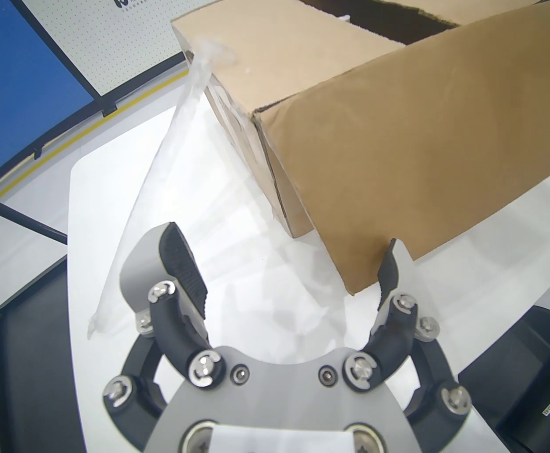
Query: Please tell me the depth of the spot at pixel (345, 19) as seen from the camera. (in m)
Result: ~0.23 metres
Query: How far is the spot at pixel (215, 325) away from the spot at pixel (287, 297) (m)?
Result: ~0.08 metres
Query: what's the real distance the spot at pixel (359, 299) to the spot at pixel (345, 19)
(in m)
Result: ~0.32 metres
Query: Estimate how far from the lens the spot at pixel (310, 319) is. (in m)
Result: ~0.21 metres
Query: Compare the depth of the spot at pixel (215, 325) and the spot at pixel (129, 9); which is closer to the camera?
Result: The spot at pixel (215, 325)
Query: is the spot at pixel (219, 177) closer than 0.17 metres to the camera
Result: No
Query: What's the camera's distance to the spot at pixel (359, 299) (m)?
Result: ~0.21 metres
